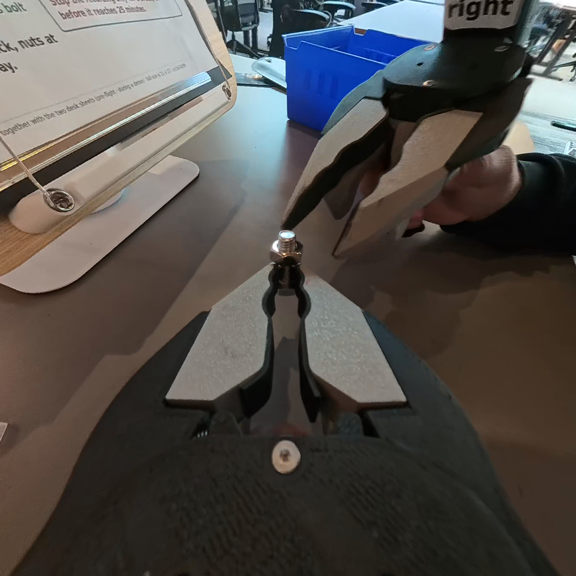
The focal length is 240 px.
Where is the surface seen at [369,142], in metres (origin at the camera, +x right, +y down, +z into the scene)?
(0.049, -0.087, 0.145)

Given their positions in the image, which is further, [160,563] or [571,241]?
[571,241]

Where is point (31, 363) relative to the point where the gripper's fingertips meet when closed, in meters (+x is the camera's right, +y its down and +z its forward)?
(-0.172, 0.065, 0.010)

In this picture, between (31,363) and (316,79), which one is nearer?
(31,363)

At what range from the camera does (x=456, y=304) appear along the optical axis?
21.9cm

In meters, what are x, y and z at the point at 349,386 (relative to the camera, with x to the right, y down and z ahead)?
(0.017, 0.028, 0.068)

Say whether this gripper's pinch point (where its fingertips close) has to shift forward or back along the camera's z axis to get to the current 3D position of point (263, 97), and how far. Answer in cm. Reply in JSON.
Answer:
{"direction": "forward", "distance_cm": 33.2}

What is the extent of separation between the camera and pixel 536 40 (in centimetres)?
368.6

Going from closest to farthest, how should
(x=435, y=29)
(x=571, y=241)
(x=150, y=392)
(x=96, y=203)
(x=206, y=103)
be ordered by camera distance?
(x=150, y=392) < (x=96, y=203) < (x=206, y=103) < (x=571, y=241) < (x=435, y=29)

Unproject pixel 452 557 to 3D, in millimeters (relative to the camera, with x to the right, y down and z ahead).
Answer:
(26, 43, 38)

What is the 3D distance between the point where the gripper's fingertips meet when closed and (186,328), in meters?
0.080

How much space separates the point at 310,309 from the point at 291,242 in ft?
0.142

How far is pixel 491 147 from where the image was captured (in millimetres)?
117

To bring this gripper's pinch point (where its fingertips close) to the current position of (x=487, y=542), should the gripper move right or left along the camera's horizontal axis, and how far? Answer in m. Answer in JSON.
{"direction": "right", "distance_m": 0.033}

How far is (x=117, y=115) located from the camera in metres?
0.160

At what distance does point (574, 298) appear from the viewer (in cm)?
23.5

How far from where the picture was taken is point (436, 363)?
185mm

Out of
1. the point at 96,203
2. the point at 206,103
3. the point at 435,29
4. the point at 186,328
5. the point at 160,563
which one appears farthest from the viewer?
the point at 435,29

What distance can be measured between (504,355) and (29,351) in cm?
35.2

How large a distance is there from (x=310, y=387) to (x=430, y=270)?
223 mm

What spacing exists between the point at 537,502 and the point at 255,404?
18.9cm

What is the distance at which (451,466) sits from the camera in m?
0.052

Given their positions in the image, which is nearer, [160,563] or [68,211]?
[160,563]

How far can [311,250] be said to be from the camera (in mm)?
245

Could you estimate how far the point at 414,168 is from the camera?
11.7 centimetres

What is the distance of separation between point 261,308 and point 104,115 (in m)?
0.169

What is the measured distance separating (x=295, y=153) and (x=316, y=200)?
263mm
